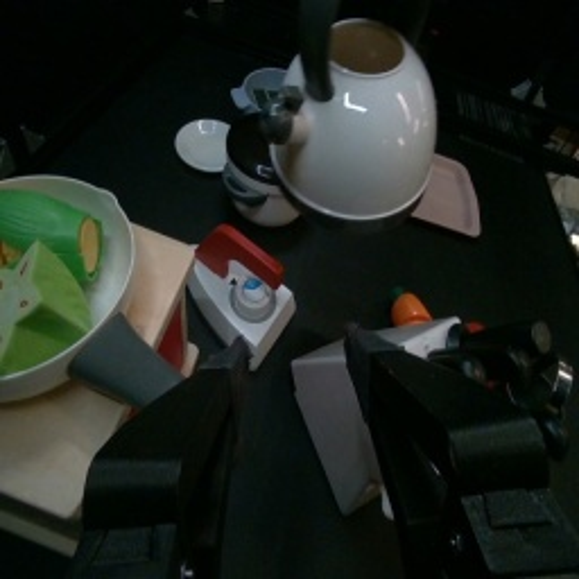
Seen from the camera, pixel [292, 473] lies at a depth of 12.8 inches.
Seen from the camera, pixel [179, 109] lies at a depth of 23.0 inches.
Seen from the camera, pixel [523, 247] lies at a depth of 21.7 inches.
